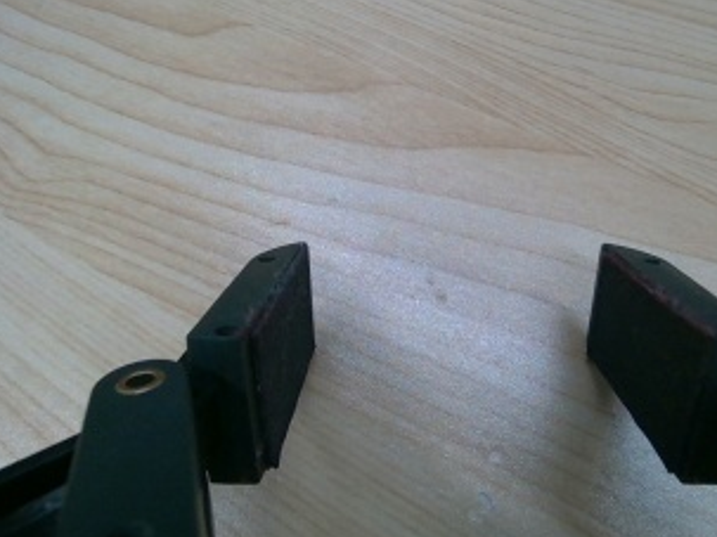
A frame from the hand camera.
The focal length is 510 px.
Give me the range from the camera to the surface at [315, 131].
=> 13.6 cm
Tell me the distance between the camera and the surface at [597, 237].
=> 11.5 cm
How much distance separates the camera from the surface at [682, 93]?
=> 13.5 cm
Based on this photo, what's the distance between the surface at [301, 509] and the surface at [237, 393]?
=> 4.0 cm
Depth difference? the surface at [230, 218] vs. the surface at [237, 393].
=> 6.0 cm
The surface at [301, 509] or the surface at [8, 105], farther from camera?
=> The surface at [8, 105]
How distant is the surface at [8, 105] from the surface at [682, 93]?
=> 18.8 cm
